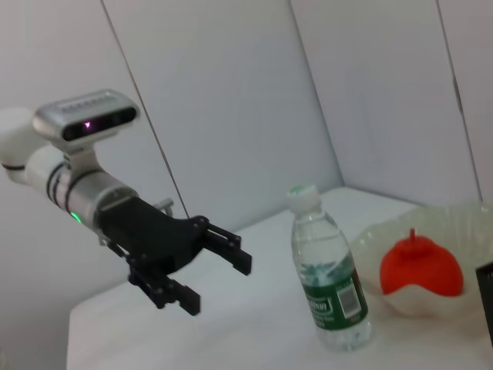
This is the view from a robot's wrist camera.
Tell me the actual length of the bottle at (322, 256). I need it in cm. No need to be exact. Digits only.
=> 18
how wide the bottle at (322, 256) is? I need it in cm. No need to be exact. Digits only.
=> 6
